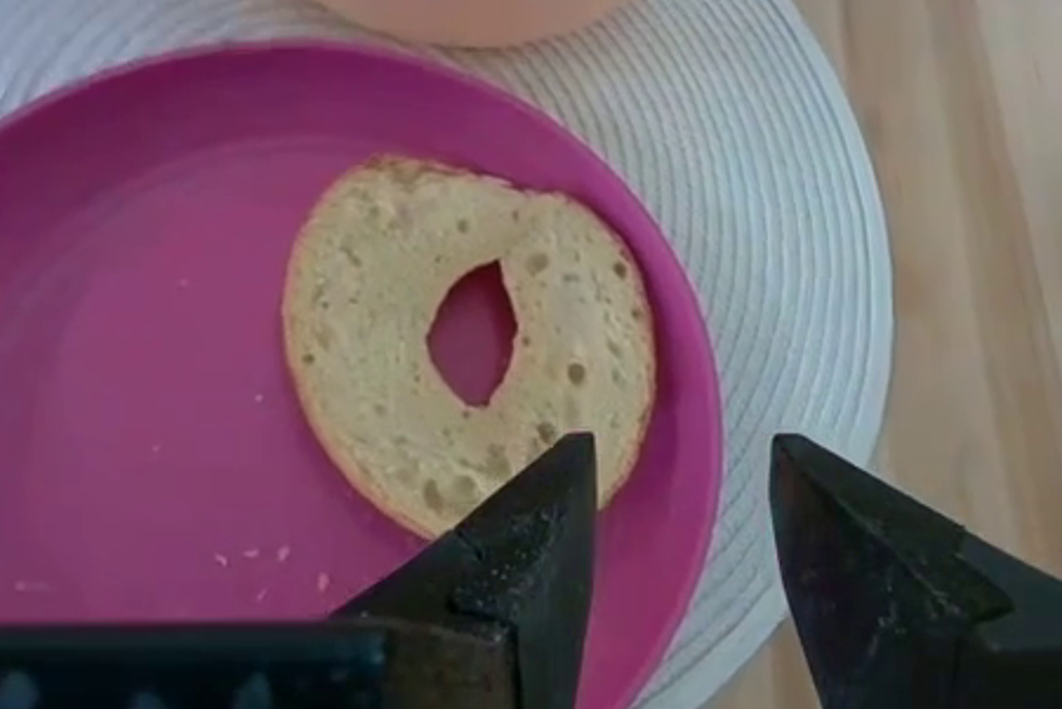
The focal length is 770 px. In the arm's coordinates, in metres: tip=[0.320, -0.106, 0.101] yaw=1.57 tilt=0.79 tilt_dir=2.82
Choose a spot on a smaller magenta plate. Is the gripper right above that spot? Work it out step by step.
Smaller magenta plate: at (69, 444)
Spot straight below the gripper: (540, 547)
Gap right in the picture ≈ -0.111 m
Gap up in the picture ≈ 0.018 m
Picture right, in the arm's axes = (cos(yaw), sin(yaw)) = (cos(1.57), sin(1.57)) = (0.001, 1.000)
Picture up, in the arm's axes = (-sin(yaw), cos(yaw)) = (-1.000, 0.001)
Move = gap right × picture right + gap up × picture up = -0.111 × (0.001, 1.000) + 0.018 × (-1.000, 0.001) = (-0.018, -0.111) m
New position = tip + move = (0.320, -0.106) + (-0.018, -0.111) = (0.302, -0.217) m
Length of the move = √((-0.018)² + (-0.111)²) = 0.112 m
Lined up (within 0.02 m)? 0.112 ≥ 0.02, so no
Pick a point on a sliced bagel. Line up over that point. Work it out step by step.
Sliced bagel: at (474, 338)
Spot straight below the gripper: (540, 547)
Gap right in the picture ≈ -0.022 m
Gap up in the picture ≈ 0.052 m
Picture right, in the arm's axes = (cos(yaw), sin(yaw)) = (cos(1.57), sin(1.57)) = (0.001, 1.000)
Picture up, in the arm's axes = (-sin(yaw), cos(yaw)) = (-1.000, 0.001)
Move = gap right × picture right + gap up × picture up = -0.022 × (0.001, 1.000) + 0.052 × (-1.000, 0.001) = (-0.052, -0.022) m
New position = tip + move = (0.320, -0.106) + (-0.052, -0.022) = (0.268, -0.128) m
Length of the move = √((-0.052)² + (-0.022)²) = 0.056 m
Already lined up (within 0.02 m)? 0.056 ≥ 0.02, so no
